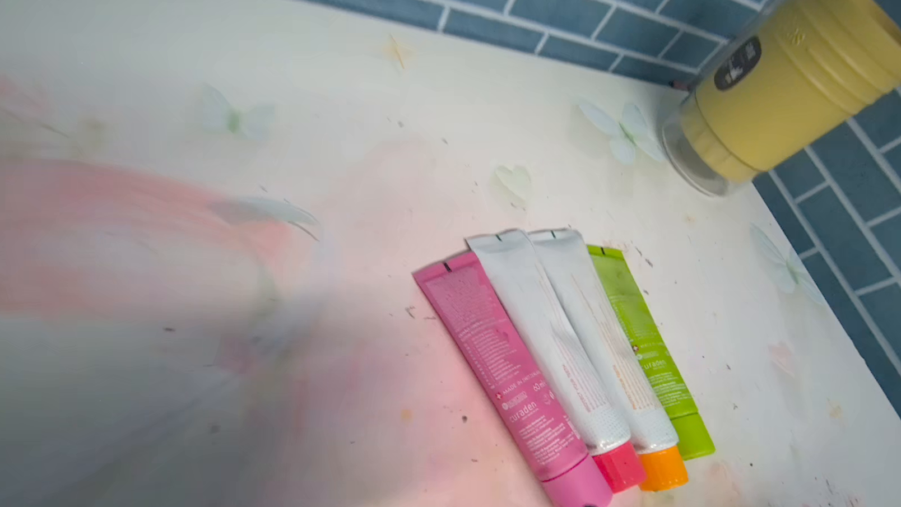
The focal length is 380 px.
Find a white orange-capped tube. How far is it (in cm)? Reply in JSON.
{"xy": [600, 344], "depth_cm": 23.4}
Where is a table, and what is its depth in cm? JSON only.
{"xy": [149, 89], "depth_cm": 20.7}
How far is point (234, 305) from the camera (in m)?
0.180
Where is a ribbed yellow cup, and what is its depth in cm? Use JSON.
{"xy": [778, 95], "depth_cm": 32.6}
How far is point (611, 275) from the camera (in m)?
0.282
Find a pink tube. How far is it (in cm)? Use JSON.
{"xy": [497, 362], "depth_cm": 20.5}
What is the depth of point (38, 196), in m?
0.166
